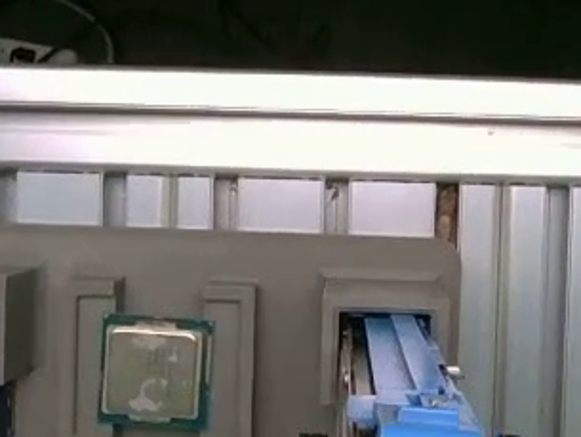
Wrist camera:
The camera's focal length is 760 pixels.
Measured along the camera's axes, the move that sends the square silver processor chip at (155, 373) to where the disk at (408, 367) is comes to 8.0 cm to the right, 2.2 cm up and 7.7 cm back.
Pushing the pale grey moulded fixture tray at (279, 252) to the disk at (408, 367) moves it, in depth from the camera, closer
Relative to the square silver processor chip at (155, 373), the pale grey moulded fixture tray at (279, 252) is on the right in the image.
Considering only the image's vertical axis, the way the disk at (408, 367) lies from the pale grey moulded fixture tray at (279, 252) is down.
